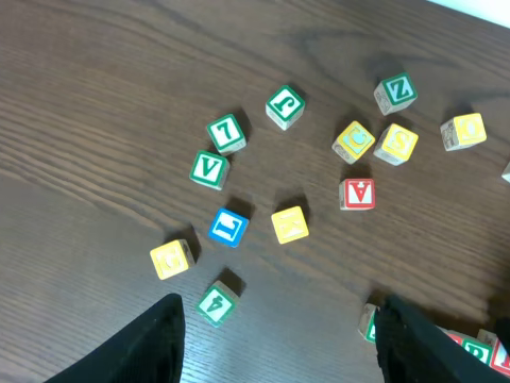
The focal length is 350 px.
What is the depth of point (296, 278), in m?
0.362
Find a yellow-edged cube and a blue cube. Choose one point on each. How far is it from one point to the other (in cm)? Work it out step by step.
Yellow-edged cube: at (396, 144), depth ~ 34.9 cm
Blue cube: at (228, 227), depth ~ 33.7 cm
Gap across the image ~ 18.7 cm
Depth gap = 34.9 - 33.7 = 1.2 cm
Total distance = sqrt(gap across the image**2 + depth gap**2) = sqrt(18.7**2 + 1.2**2) = 18.7 cm
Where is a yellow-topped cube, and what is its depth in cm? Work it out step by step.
Pixel: (290, 225)
Opposite edges: (285, 209), (294, 240)
Size in the image = sqrt((294 - 285)**2 + (240 - 209)**2) = 32 px
Real size ~ 3.1 cm
Depth = focal length * real size / size in the image = 350 * 3.1 / 32 = 33.9 cm
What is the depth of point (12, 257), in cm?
36.0
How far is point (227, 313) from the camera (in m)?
0.329
